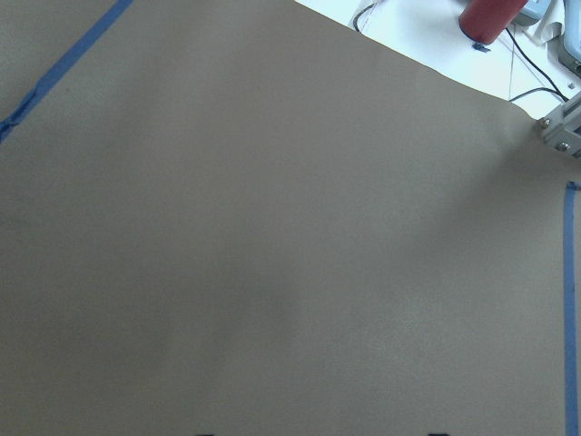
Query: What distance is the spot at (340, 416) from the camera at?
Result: 23.4 centimeters
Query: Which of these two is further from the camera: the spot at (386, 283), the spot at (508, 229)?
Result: the spot at (508, 229)
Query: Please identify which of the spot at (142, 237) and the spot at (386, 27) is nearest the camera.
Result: the spot at (142, 237)
